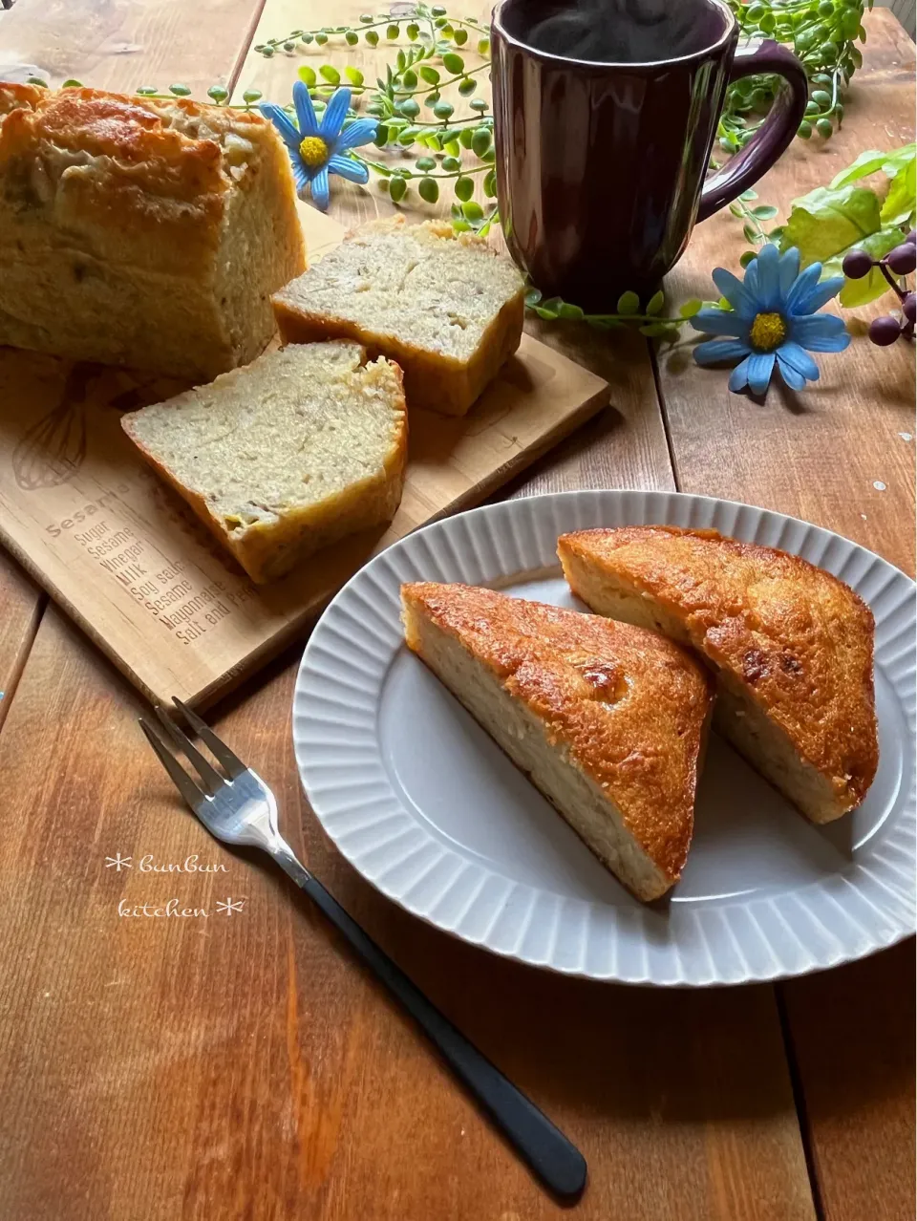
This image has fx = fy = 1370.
Query: Judging by the image, how wide do you think the mug handle at 771,126 is?
(1) 46mm
(2) 31mm
Result: (2) 31mm
Query: Looking at the slice of cake at 578,716, how wide is it?
(1) 23mm
(2) 11mm
(3) 109mm
(4) 50mm
Result: (4) 50mm
Query: If I'm looking through this camera, how far away is the black fork handle at 460,1055?
(1) 166mm
(2) 329mm
(3) 652mm
(4) 1294mm
Result: (2) 329mm
